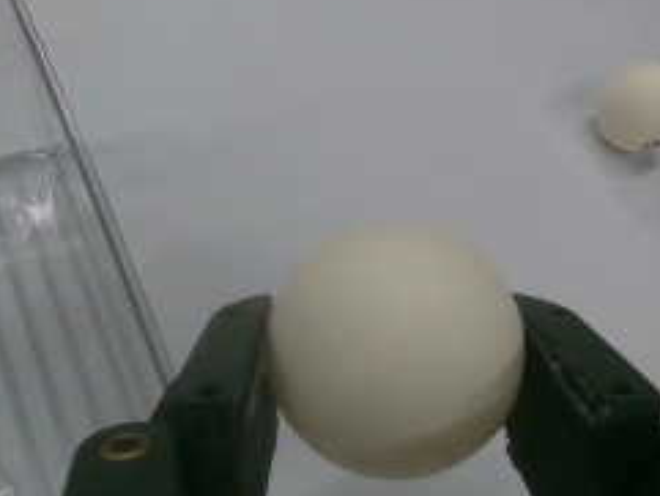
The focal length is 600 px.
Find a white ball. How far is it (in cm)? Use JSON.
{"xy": [644, 105], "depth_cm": 26.3}
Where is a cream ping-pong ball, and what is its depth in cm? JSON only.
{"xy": [398, 332], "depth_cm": 7.0}
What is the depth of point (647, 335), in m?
0.241
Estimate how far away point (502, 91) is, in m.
0.295
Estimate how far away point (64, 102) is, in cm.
24.1
